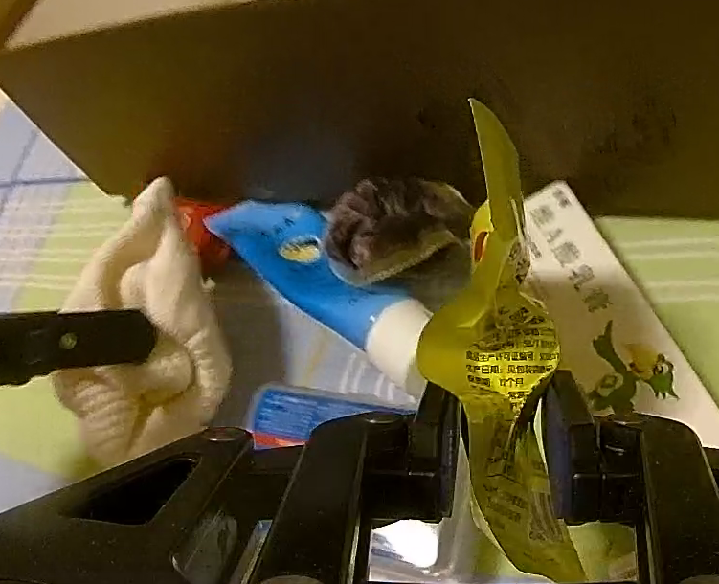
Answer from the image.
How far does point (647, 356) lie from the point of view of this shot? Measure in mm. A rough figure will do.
Roughly 204 millimeters.
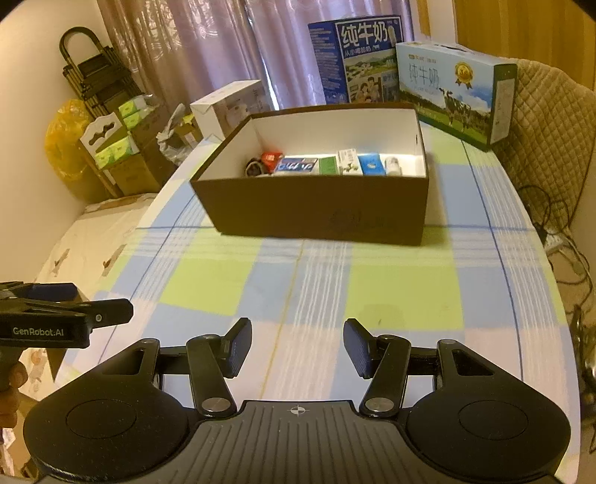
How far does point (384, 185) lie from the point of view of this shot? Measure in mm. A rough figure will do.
Roughly 309 millimeters.
